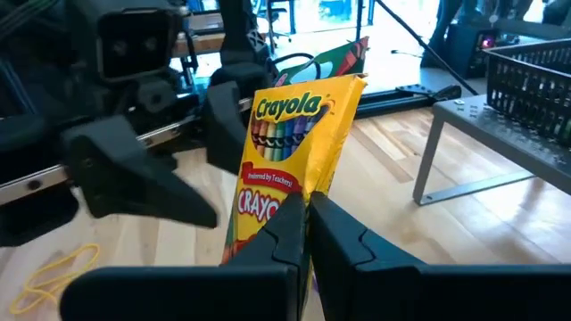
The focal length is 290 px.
<question>Tell me if the point at (549, 94) is farther away than the point at (398, 208).
1. Yes
2. No</question>
<answer>2. No</answer>
<question>Tell me if the point at (410, 124) is farther away than the point at (282, 209).
1. Yes
2. No</question>
<answer>1. Yes</answer>
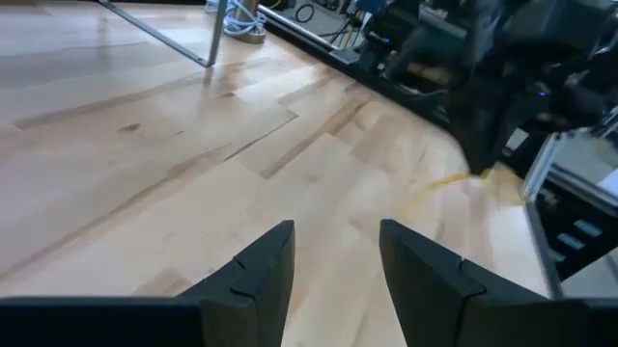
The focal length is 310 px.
<question>Tell me if the point at (285, 111) is farther away than the point at (379, 263).
1. Yes
2. No</question>
<answer>1. Yes</answer>
<question>Tell me if the point at (207, 101) is farther away than the point at (141, 256).
1. No
2. Yes</question>
<answer>2. Yes</answer>
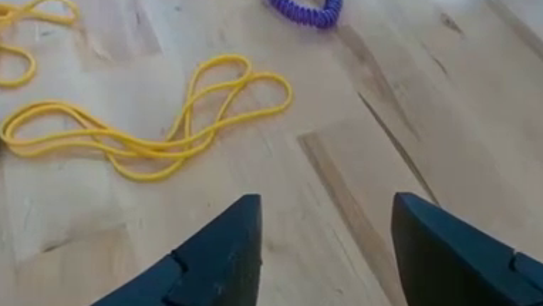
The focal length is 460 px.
<question>Tell me if the point at (110, 7) is farther away than the point at (478, 171).
1. No
2. Yes</question>
<answer>2. Yes</answer>
<question>Tell me if the point at (73, 303) is farther away than the point at (117, 78).
1. Yes
2. No</question>
<answer>2. No</answer>
